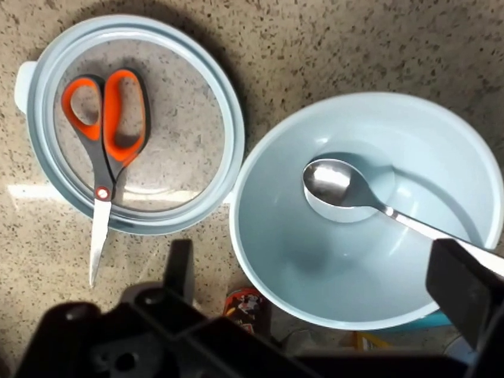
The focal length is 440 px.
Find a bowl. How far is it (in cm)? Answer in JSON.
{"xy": [278, 195], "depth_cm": 35.6}
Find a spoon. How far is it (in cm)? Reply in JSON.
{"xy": [410, 222], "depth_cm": 32.6}
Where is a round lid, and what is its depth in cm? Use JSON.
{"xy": [232, 142], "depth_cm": 36.2}
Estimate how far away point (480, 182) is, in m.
0.289
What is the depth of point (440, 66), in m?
0.326
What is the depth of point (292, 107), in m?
0.354
